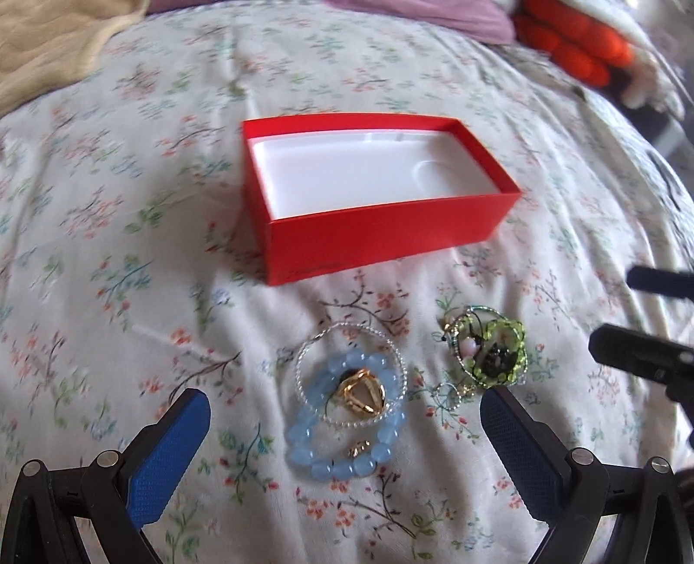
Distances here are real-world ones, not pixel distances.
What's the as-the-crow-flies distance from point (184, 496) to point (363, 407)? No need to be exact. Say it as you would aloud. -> eleven centimetres
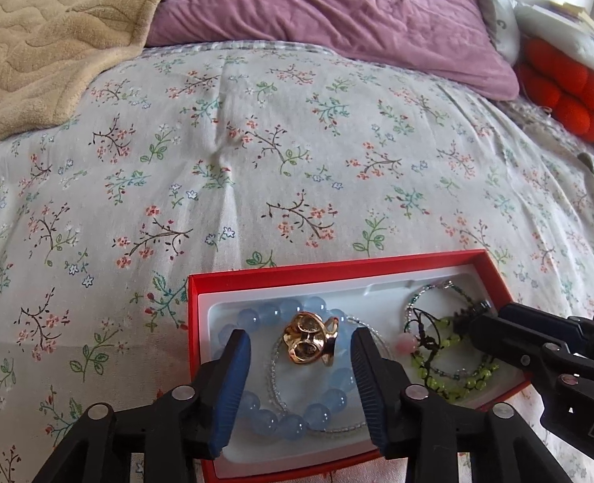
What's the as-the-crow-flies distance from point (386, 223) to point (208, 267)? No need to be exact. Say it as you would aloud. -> fourteen centimetres
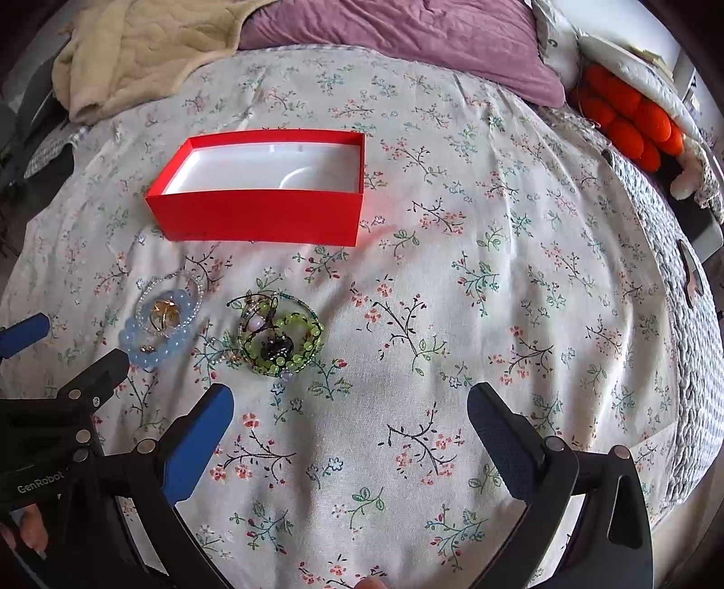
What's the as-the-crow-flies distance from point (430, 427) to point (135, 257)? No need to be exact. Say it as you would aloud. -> twenty-nine centimetres
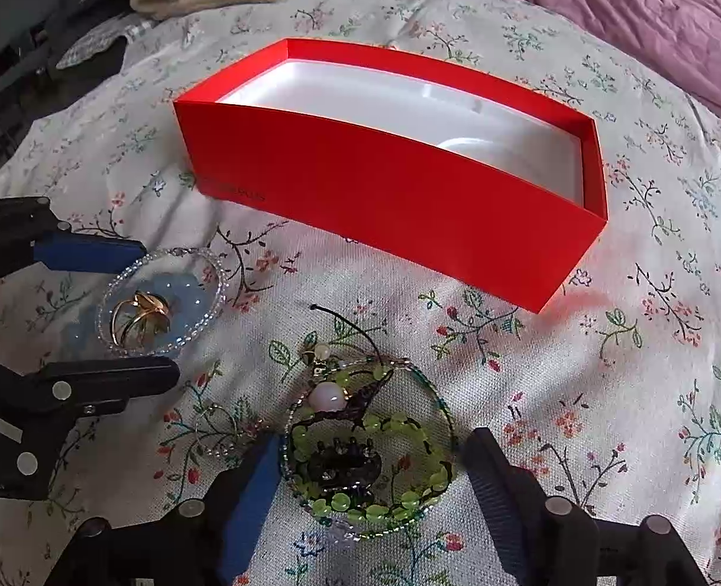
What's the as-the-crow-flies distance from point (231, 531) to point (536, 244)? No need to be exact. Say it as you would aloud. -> thirteen centimetres
